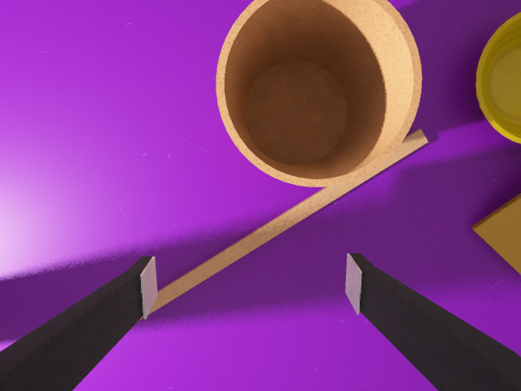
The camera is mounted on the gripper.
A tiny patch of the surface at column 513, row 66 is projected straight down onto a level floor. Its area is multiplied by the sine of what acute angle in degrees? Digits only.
90
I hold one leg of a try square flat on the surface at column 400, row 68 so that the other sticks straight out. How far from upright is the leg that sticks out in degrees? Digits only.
90
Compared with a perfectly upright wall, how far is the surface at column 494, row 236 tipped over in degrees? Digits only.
68
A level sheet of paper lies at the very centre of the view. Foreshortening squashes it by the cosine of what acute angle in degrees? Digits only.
7
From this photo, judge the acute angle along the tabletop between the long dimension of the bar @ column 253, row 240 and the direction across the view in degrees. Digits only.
32
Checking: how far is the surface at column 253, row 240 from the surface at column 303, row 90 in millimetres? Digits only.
106
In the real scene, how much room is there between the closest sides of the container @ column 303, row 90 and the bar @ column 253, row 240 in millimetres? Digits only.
16
